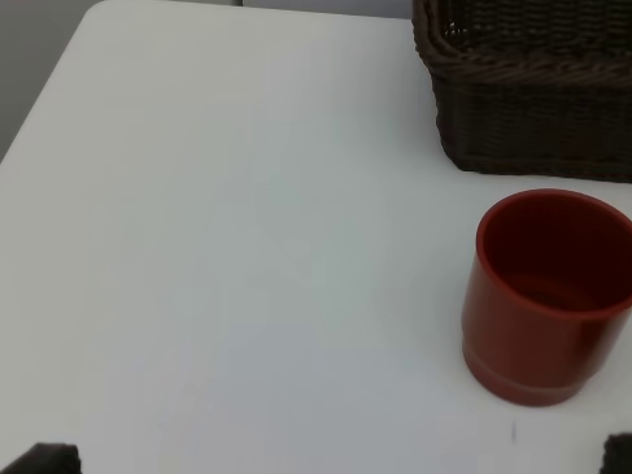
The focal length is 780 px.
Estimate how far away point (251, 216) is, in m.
0.490
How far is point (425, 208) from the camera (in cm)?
50.0
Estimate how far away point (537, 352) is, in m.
0.366
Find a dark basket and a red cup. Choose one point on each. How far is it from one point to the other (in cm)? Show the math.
Dark basket: at (575, 65), depth ≈ 43.4 cm
Red cup: at (563, 266), depth ≈ 42.3 cm
Offset across the image ≈ 11.1 cm
Depth offset = 43.4 − 42.3 = 1.1 cm
Total distance = √(offset across the image² + depth offset²) = √(11.1² + 1.1²) = 11.2 cm
